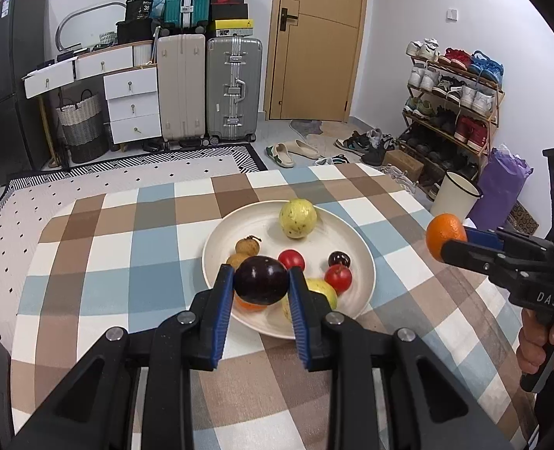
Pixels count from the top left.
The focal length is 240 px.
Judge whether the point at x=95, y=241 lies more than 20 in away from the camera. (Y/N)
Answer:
N
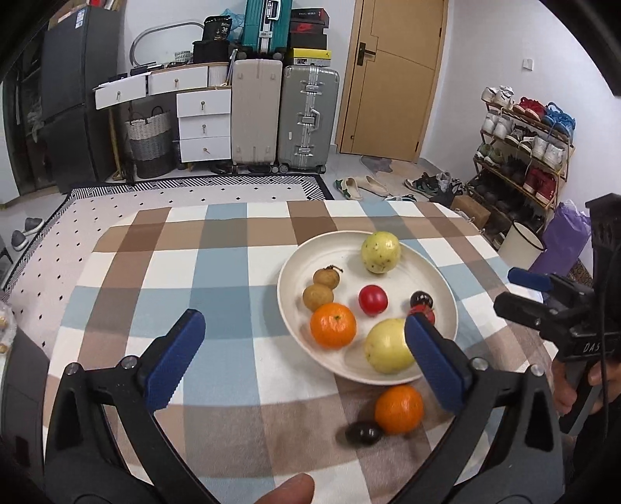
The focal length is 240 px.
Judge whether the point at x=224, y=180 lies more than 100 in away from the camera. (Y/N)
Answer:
N
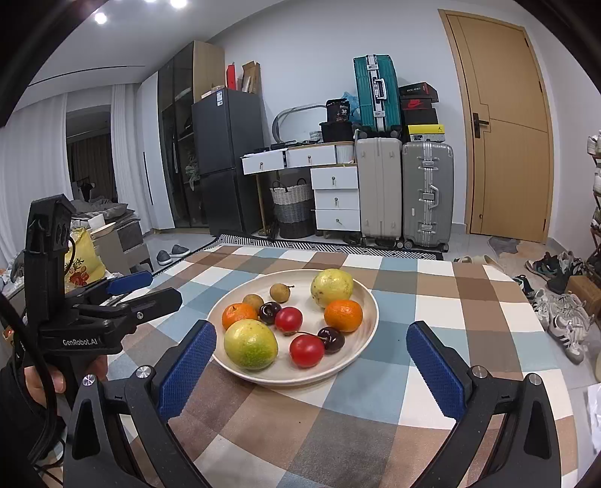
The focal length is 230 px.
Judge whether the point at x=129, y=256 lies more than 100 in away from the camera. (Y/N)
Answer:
N
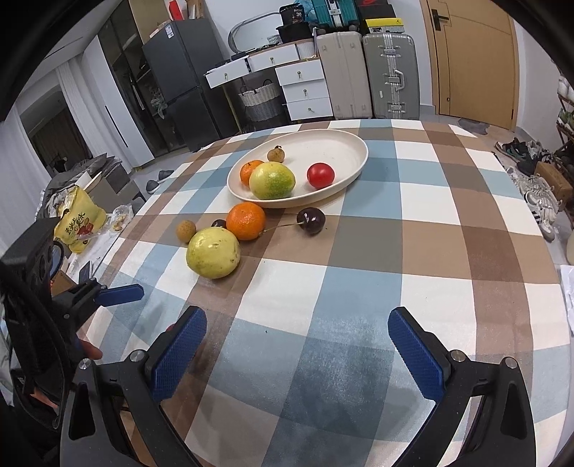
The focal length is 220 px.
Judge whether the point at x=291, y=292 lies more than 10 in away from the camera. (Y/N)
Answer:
N
